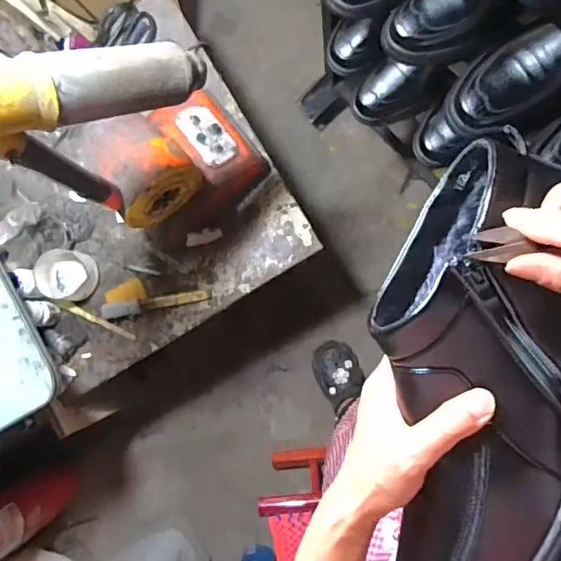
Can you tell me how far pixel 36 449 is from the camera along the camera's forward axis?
1.285 metres

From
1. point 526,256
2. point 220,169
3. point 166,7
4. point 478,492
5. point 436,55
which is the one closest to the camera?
point 526,256

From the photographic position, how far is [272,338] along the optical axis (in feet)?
4.245

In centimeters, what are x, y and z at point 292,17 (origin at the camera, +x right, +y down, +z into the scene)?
(3.0, -65.2, 125.4)

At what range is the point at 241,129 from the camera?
89.3cm

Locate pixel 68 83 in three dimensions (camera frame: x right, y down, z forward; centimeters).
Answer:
(-18.1, -16.8, 43.1)

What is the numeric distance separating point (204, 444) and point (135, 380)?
248 mm

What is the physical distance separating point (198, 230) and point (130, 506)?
82.6 centimetres

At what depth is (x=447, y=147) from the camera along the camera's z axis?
0.867m

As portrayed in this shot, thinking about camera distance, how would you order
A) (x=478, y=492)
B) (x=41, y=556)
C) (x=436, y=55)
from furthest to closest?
(x=41, y=556) → (x=436, y=55) → (x=478, y=492)

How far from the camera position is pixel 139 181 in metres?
0.681

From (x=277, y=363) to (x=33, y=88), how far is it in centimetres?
97.6

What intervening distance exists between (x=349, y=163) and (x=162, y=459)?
90.0cm

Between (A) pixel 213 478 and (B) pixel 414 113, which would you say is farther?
(A) pixel 213 478

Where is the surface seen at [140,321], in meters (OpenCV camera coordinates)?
(-0.256, 0.075, 0.923)

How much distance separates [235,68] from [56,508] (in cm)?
118.6

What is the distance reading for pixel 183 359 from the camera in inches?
49.23

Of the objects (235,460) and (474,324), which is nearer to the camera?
(474,324)

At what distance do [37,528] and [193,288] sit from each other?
0.720 metres

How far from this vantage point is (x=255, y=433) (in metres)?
1.288

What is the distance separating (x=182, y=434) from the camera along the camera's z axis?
1304mm

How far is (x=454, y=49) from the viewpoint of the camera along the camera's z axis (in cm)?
67.3

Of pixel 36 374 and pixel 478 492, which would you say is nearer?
pixel 478 492
